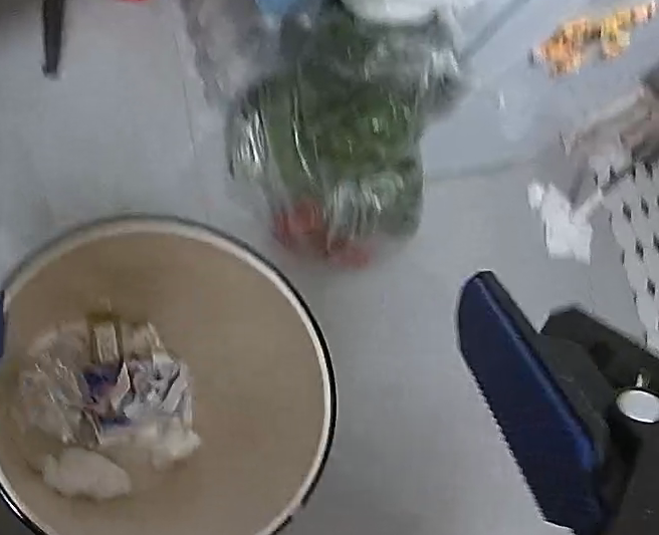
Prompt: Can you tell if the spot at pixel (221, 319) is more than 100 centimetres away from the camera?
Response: no

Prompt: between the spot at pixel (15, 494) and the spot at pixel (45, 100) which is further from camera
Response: the spot at pixel (45, 100)

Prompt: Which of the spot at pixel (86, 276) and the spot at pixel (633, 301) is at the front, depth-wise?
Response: the spot at pixel (86, 276)

